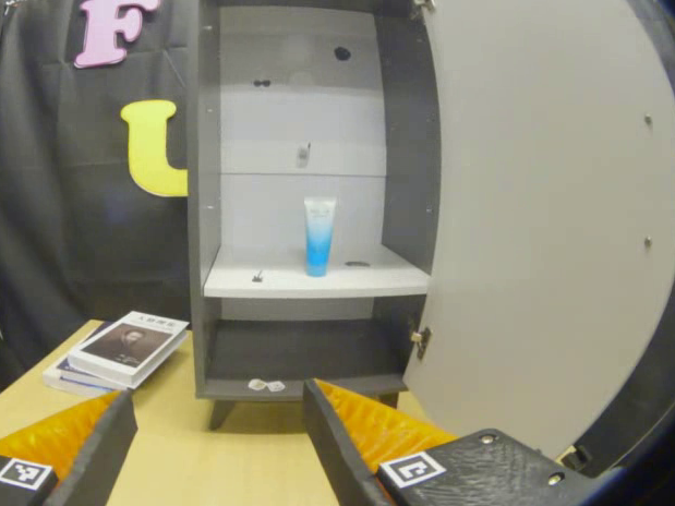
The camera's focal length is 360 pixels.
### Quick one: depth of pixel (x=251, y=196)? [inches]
Roughly 27.4 in from the viewpoint.

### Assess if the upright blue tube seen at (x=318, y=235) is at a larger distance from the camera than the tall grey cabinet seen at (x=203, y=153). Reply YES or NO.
YES

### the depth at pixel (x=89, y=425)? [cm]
I'd estimate 9.3 cm.

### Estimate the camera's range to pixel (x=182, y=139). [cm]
Maybe 87.5 cm.

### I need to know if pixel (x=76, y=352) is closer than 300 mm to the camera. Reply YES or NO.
NO

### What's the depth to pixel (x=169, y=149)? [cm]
The depth is 87.1 cm.

